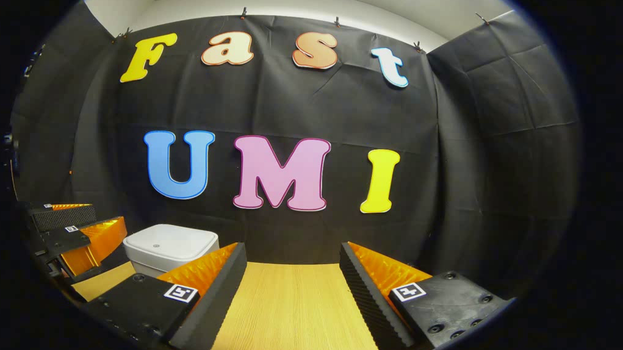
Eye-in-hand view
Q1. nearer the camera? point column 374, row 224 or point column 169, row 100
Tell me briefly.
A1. Should be point column 169, row 100.

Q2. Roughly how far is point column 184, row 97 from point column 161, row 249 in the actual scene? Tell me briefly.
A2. About 615 mm.

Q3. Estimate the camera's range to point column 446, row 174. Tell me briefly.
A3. 812 mm.

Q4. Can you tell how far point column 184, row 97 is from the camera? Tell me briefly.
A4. Roughly 563 mm from the viewpoint.

